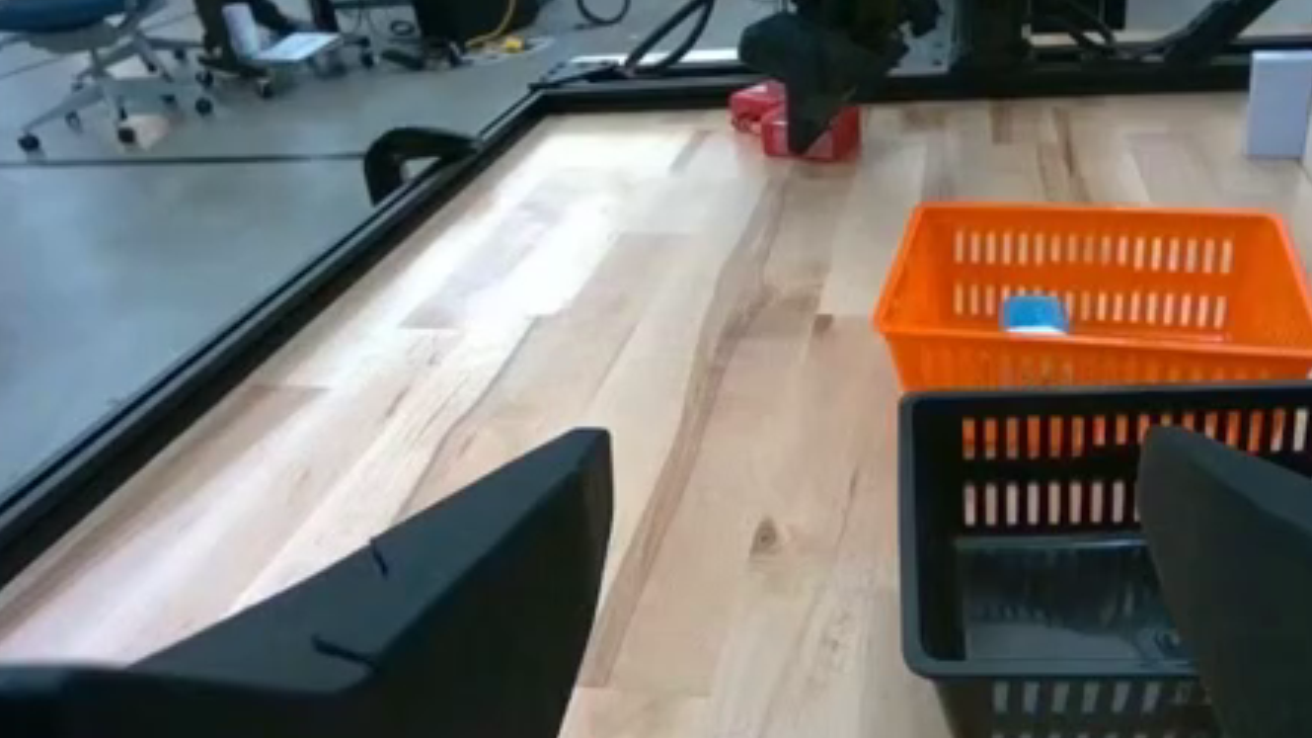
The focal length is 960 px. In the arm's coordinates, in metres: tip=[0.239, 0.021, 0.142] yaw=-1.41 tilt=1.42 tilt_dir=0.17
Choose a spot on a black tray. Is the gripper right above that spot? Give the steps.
Black tray: pixel (1058, 603)
Where the gripper would land: below the image
Gap right in the image ≈ 0.056 m
Gap up in the image ≈ 0.130 m
Image right, in the arm's axes = (cos(yaw), sin(yaw)) = (cos(-1.41), sin(-1.41)) = (0.160, -0.987)
Image up, in the arm's axes = (-sin(yaw), cos(yaw)) = (0.987, 0.160)
Move = gap right · image right + gap up · image up = 0.056 · (0.160, -0.987) + 0.130 · (0.987, 0.160) = (0.137, -0.034) m
New position = tip + move = (0.239, 0.021) + (0.137, -0.034) = (0.376, -0.013) m
Length of the move = √(0.137² + (-0.034)²) = 0.141 m
Lined up (within 0.02 m)? 0.141 ≥ 0.02, so no
